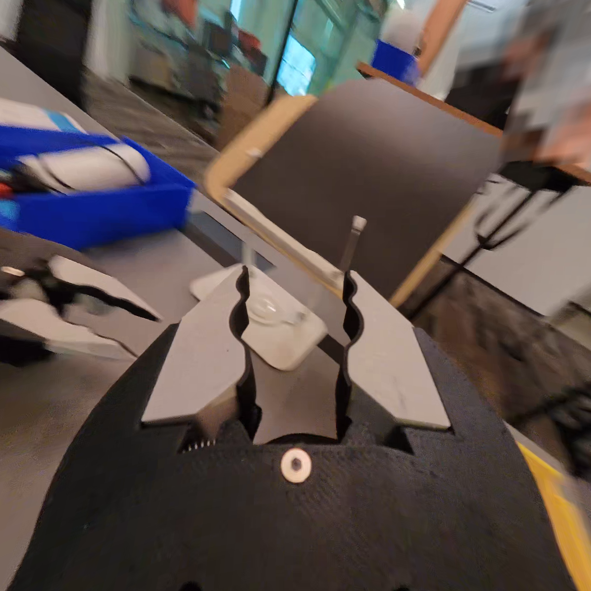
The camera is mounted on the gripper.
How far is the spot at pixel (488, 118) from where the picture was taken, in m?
Approximately 1.217 metres.

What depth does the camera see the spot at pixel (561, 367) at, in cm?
Approximately 268.7 centimetres.

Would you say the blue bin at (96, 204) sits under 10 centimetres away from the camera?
No.

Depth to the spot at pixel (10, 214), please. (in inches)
Approximately 14.5 inches.

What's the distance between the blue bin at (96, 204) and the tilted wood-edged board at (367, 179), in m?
Approximately 0.398 metres.

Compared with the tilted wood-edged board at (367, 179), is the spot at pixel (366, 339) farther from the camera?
No.

